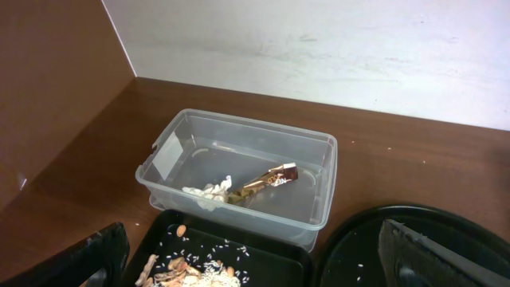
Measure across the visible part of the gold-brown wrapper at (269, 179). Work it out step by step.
Actual size: about 14.1 cm
Endpoints: (228, 195), (297, 169)
Size in pixels = sqrt((297 - 228)^2 + (195 - 169)^2) = 74 px
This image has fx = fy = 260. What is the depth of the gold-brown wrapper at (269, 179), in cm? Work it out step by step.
Depth = focal length * actual size / size in pixels = 260 * 14.1 / 74 = 49.5 cm
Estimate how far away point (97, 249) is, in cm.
7.7
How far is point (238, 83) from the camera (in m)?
0.717
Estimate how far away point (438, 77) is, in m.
0.553
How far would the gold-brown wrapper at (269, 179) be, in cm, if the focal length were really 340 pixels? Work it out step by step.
Depth = focal length * actual size / size in pixels = 340 * 14.1 / 74 = 64.8 cm
